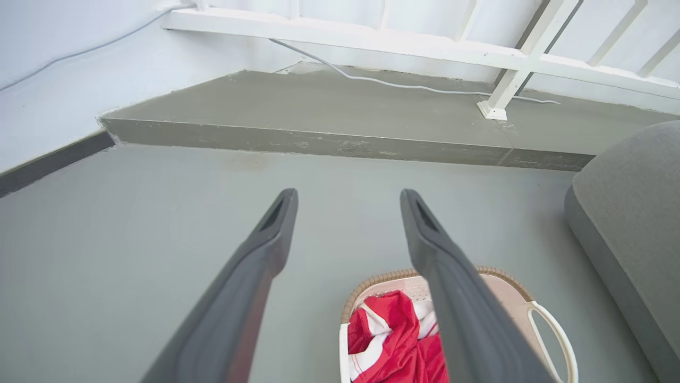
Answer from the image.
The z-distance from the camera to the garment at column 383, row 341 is 368 mm.
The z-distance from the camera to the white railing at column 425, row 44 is 596 mm.
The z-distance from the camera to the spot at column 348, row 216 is 576 mm.
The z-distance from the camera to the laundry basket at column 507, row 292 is 386 mm.
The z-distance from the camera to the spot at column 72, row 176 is 545 mm.
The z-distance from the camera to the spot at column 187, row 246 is 489 mm.
